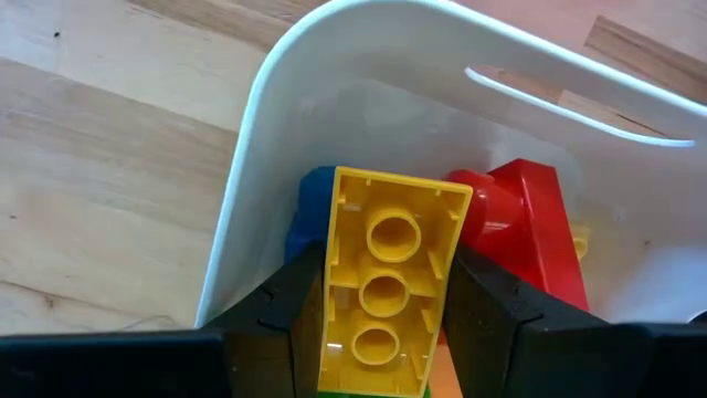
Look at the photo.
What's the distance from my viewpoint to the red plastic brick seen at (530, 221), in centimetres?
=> Its depth is about 10.8 cm.
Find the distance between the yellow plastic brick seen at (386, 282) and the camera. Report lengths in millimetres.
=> Around 99 mm.
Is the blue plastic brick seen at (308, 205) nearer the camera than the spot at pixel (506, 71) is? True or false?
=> true
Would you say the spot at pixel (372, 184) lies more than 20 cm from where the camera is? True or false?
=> false
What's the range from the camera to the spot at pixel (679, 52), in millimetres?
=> Maybe 144 mm.
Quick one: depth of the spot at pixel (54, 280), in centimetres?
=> About 14.7 cm.
